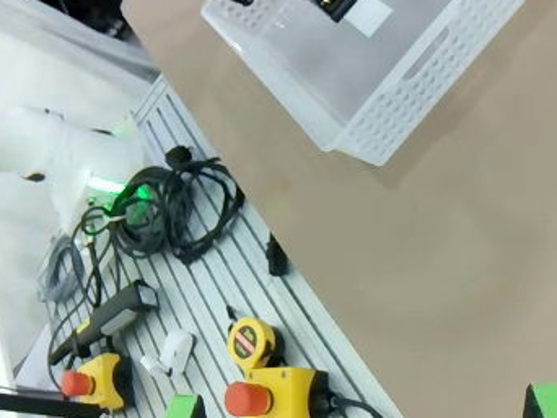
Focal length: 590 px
| the spot at pixel <8, 192> distance from lens | 73.8 inches |
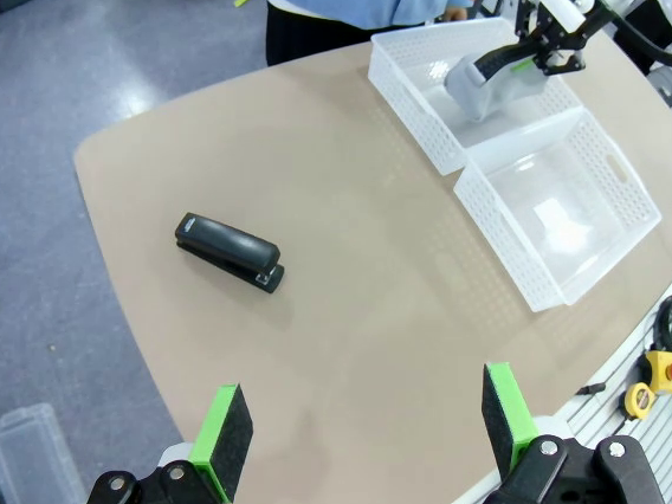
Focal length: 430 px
| the spot at pixel <603, 251> distance from lens | 22.1 inches |
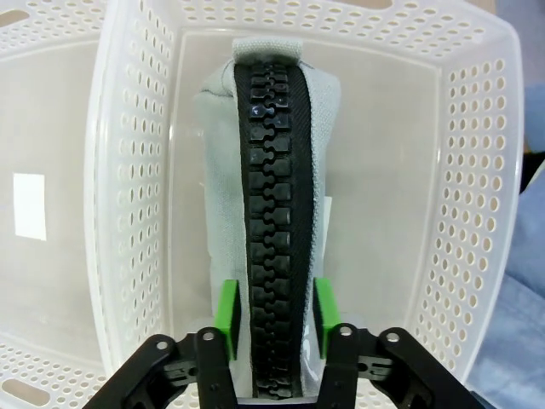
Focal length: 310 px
| the spot at pixel <395, 270> distance from lens | 8.3 inches |
